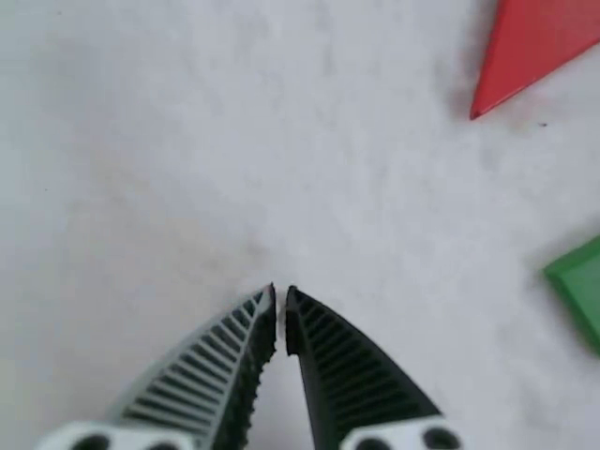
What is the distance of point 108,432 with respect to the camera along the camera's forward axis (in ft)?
0.239

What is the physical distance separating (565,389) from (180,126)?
0.147 m

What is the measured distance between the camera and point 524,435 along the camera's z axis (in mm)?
130

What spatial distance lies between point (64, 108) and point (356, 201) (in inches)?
4.28

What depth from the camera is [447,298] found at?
0.430 feet

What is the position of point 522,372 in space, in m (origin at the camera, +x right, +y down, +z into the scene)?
(0.067, 0.044, 0.129)

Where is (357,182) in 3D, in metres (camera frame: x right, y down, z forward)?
(0.018, -0.014, 0.134)

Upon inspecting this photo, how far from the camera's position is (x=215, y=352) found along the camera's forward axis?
95mm

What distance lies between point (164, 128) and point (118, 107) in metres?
0.019

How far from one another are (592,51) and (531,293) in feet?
0.233

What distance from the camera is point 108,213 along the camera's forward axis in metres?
0.151

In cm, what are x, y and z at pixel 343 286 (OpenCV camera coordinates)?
(1.4, 1.9, 13.7)

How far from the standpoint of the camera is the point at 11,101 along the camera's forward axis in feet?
0.509

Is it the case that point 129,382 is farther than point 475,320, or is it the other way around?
point 129,382

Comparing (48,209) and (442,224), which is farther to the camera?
(48,209)

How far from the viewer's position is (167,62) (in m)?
0.142

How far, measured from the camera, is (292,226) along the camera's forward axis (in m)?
0.138

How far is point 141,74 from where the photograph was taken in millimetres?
145

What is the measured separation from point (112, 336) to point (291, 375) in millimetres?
67

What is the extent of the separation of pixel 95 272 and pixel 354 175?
99mm

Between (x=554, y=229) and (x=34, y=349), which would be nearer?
(x=554, y=229)
